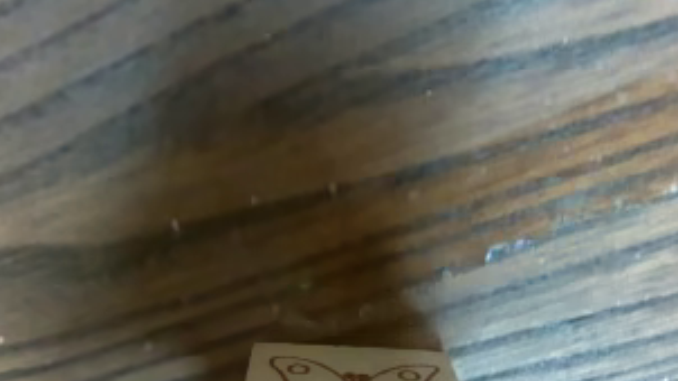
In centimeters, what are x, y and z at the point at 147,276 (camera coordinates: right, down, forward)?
(-3.0, 1.3, 11.1)

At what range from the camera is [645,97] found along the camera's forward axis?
0.106 m

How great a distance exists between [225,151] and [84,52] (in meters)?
0.024

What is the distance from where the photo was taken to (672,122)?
0.350 feet

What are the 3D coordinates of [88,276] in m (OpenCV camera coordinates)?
(-0.039, 0.013, 0.111)

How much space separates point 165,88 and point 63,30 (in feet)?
0.052

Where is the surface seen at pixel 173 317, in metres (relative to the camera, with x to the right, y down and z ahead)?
(-0.026, 0.020, 0.112)

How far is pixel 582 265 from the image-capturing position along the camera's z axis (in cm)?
11.1

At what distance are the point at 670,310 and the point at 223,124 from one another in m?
0.074

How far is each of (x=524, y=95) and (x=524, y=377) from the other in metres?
0.044

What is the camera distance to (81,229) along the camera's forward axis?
0.360 feet

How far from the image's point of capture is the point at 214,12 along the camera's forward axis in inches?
4.08

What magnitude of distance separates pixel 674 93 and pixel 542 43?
0.067 ft

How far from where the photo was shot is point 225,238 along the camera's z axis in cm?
11.0

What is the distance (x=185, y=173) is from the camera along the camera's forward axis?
10.8 cm

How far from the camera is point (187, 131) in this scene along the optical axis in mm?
107

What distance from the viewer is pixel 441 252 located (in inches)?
4.35
